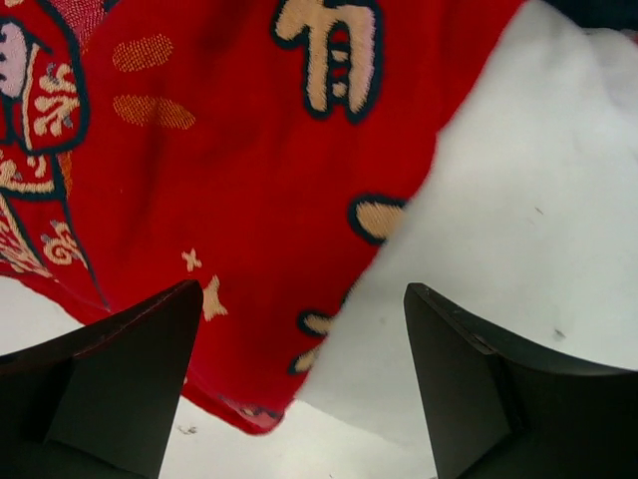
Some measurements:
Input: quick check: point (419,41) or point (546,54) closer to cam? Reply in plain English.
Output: point (419,41)
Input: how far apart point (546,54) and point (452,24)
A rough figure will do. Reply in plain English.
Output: Just about 0.05 metres.
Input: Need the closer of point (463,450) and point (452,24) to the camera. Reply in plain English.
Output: Going with point (463,450).
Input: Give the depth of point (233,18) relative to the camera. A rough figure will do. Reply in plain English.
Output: 0.14 metres from the camera.
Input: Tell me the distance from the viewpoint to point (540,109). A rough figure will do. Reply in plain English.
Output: I'd estimate 0.16 metres.
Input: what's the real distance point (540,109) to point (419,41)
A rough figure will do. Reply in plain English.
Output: ~0.06 metres
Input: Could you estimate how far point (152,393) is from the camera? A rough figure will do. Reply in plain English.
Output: I'd say 0.11 metres.
